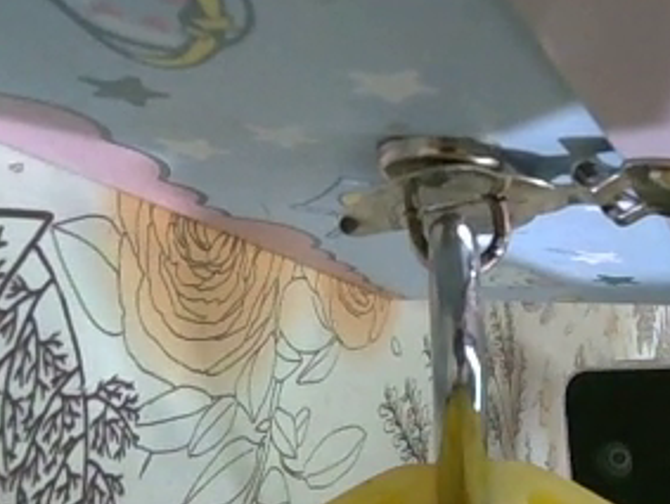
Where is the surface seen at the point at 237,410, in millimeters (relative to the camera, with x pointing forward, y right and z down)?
(130, -13, 21)

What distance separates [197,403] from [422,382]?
0.07 meters

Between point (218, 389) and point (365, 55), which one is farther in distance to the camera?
point (218, 389)

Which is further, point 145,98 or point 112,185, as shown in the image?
point 112,185

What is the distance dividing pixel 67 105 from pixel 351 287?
88mm

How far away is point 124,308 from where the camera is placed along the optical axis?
11.1cm

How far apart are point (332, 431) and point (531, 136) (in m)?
0.09

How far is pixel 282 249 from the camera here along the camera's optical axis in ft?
0.43

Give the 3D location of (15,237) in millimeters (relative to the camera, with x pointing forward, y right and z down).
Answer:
(97, -32, -2)

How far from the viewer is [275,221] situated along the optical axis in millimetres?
113

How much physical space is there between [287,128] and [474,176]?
0.052 feet

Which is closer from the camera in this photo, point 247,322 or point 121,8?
point 121,8

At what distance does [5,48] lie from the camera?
66 mm

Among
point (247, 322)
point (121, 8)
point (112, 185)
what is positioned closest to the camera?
point (121, 8)

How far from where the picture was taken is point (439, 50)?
0.06 meters

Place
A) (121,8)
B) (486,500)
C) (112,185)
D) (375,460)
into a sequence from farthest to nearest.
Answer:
1. (375,460)
2. (112,185)
3. (486,500)
4. (121,8)

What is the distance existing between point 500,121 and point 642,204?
19 mm

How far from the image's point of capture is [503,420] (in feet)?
0.75

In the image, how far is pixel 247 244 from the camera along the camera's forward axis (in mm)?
129

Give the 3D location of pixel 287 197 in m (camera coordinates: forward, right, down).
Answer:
(0.099, -0.005, -0.006)

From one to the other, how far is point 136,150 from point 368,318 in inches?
3.33

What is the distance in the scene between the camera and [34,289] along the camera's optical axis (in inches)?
3.89

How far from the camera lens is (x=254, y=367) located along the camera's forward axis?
13.4 centimetres
